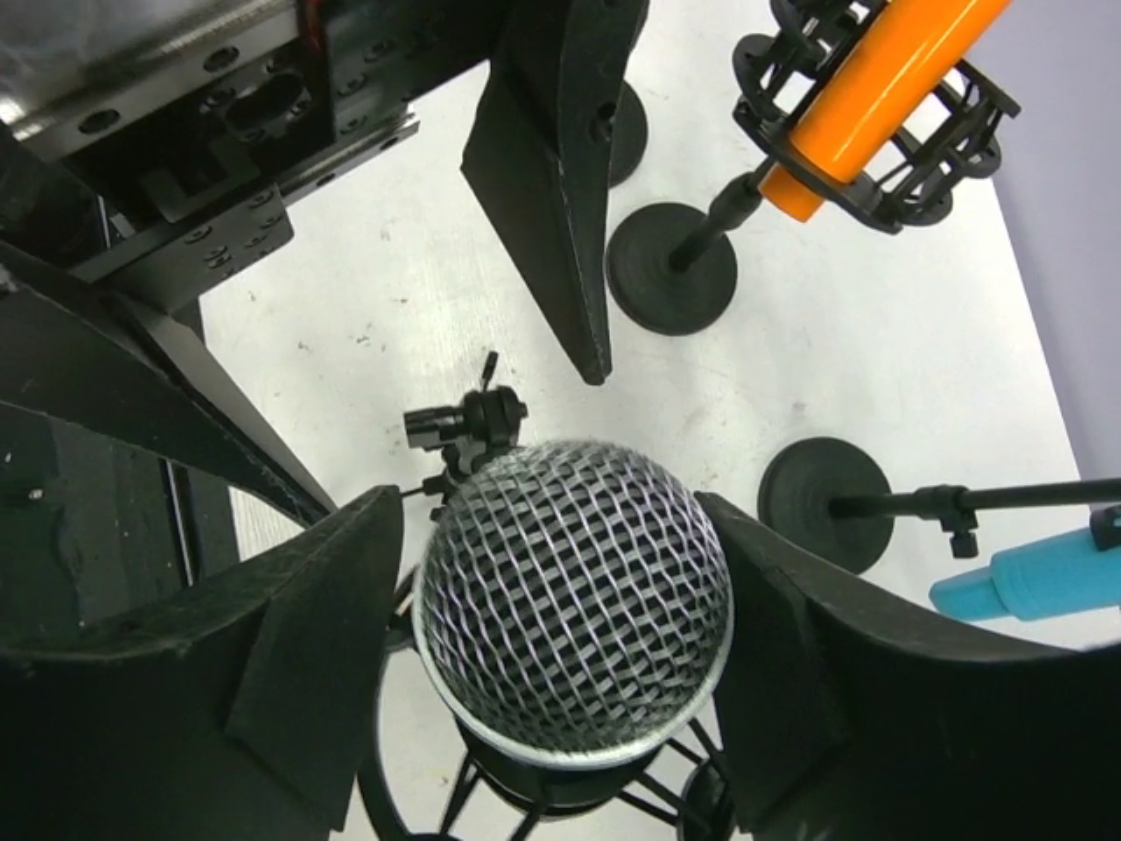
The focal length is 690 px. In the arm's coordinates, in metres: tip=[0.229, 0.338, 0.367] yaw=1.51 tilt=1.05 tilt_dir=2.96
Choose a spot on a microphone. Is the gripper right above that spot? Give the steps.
Microphone: pixel (573, 586)
Spot straight below the gripper: (543, 504)
Gap right in the picture ≈ -0.003 m
Gap up in the picture ≈ -0.015 m
Picture right, in the arm's axes = (cos(yaw), sin(yaw)) = (cos(1.51), sin(1.51)) = (0.061, 0.998)
Picture up, in the arm's axes = (-sin(yaw), cos(yaw)) = (-0.998, 0.061)
Move = gap right * picture right + gap up * picture up = -0.003 * (0.061, 0.998) + (-0.015) * (-0.998, 0.061) = (0.015, -0.004) m
Target = tip + move = (0.229, 0.338) + (0.015, -0.004) = (0.244, 0.334) m
Distance to move = sqrt(0.015^2 + (-0.004)^2) = 0.016 m
Lined up (within 0.02 m)? 0.016 < 0.02, so yes
